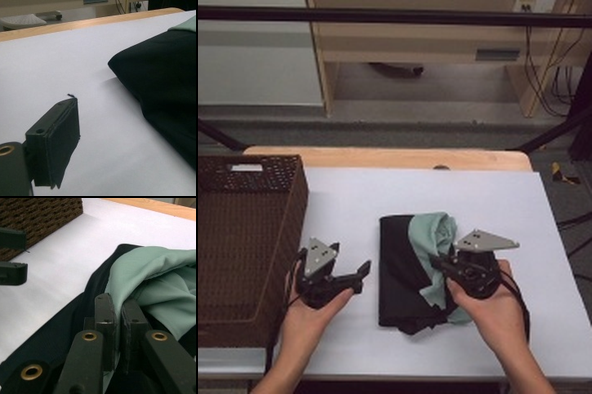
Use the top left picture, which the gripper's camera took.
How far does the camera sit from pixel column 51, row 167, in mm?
Around 71 mm
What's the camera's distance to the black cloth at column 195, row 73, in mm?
Around 193 mm
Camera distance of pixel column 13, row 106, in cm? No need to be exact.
Around 22 cm
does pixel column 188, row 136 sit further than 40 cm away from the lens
No
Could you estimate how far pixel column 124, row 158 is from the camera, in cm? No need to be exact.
Around 16 cm
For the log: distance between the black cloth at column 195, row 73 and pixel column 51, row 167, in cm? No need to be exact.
Around 19 cm
